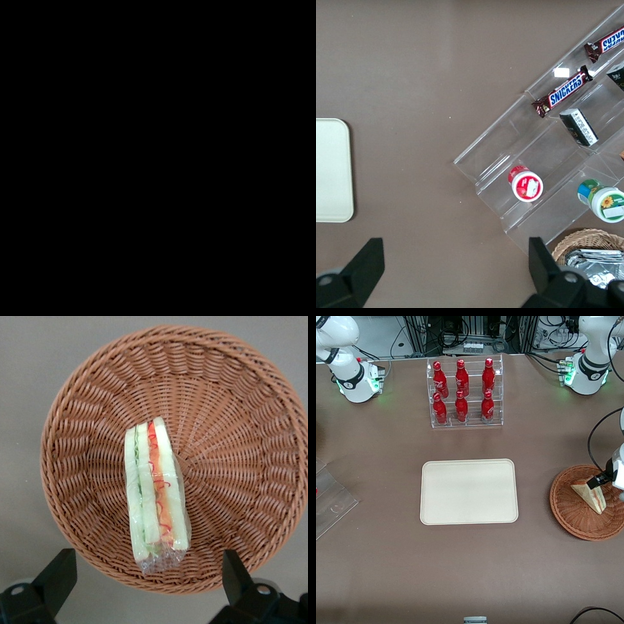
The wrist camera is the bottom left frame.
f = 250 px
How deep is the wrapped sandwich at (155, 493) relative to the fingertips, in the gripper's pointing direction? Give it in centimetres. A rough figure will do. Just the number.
7
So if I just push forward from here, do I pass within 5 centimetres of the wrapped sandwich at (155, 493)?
Yes.
